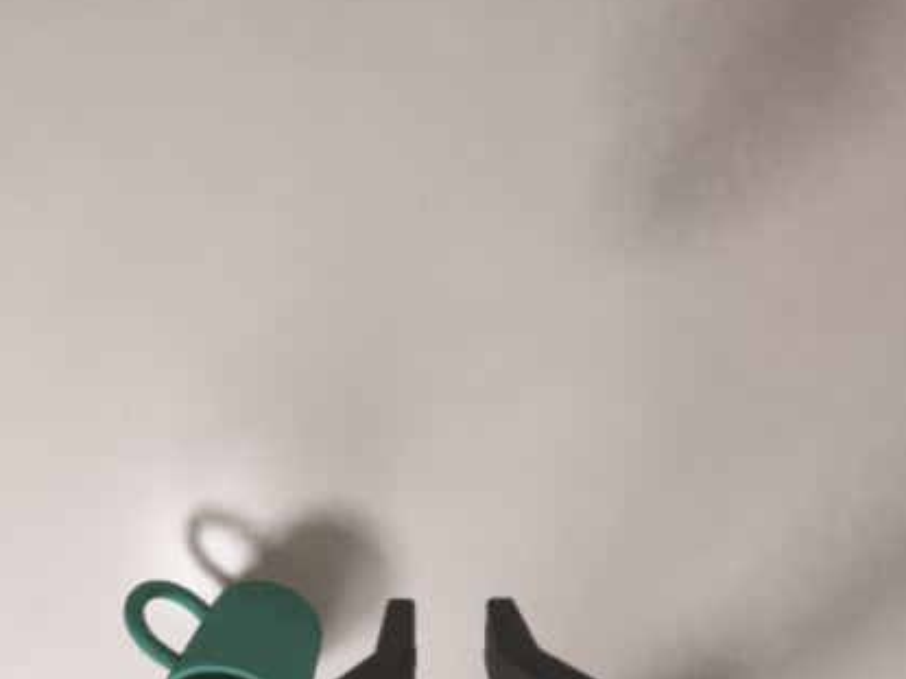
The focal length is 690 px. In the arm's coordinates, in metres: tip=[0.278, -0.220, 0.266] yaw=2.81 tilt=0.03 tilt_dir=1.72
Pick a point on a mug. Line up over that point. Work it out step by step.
Mug: pixel (234, 640)
Going straight down, the gripper lands at: (424, 459)
Gap right in the picture ≈ -0.085 m
Gap up in the picture ≈ -0.070 m
Picture right, in the arm's axes = (cos(yaw), sin(yaw)) = (cos(2.81), sin(2.81)) = (-0.946, 0.326)
Picture up, in the arm's axes = (-sin(yaw), cos(yaw)) = (-0.326, -0.946)
Move = gap right × picture right + gap up × picture up = -0.085 × (-0.946, 0.326) + (-0.070) × (-0.326, -0.946) = (0.103, 0.039) m
New position = tip + move = (0.278, -0.220) + (0.103, 0.039) = (0.381, -0.181) m
Distance to move = √(0.103² + 0.039²) = 0.110 m
Lined up already (within 0.02 m)? 0.110 ≥ 0.02, so no
